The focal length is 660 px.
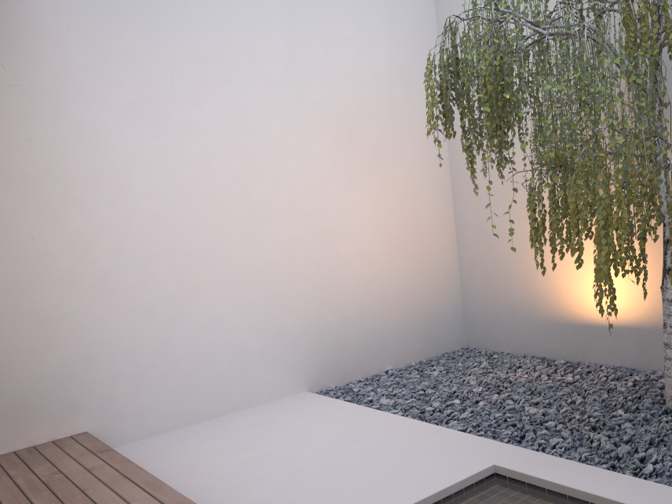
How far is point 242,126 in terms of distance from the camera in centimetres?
460

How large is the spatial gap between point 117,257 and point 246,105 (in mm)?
1219

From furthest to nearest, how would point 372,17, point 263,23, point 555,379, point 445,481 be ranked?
point 372,17
point 263,23
point 555,379
point 445,481

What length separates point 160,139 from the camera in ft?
14.3

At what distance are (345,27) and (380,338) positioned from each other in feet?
7.51

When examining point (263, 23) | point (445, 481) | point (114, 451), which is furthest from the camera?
point (263, 23)

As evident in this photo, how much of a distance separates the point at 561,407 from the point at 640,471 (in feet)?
3.12

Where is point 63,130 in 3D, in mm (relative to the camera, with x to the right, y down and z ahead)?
(-1404, -638, 4119)

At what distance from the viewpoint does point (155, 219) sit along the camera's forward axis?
4333mm

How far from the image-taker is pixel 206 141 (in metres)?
4.49

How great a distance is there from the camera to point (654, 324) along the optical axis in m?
3.87

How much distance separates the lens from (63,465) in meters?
3.55

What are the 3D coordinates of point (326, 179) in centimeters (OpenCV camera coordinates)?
(-6, -51, 490)

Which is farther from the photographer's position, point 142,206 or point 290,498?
point 142,206

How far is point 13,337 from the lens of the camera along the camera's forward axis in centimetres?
398

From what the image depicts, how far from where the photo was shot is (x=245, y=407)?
4575mm

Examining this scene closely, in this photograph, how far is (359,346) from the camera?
197 inches

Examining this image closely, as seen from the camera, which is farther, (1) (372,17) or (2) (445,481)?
(1) (372,17)

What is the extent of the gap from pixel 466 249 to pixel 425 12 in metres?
1.91

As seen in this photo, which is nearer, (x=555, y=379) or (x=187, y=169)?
(x=555, y=379)

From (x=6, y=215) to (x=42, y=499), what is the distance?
1561mm

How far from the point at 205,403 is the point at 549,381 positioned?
216cm

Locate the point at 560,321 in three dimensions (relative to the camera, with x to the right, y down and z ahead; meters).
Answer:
(1.60, 0.50, 4.58)
